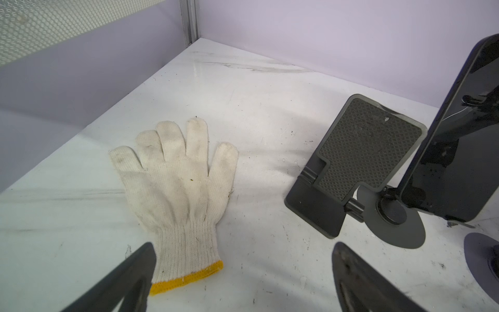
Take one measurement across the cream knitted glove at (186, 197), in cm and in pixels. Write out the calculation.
True span ≈ 21.1 cm
Opposite edges: (164, 121), (209, 275)
Span in the image = sqrt((209 - 164)^2 + (275 - 121)^2) = 160 px
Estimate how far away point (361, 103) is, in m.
0.165
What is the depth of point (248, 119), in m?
0.307
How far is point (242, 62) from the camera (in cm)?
41.8
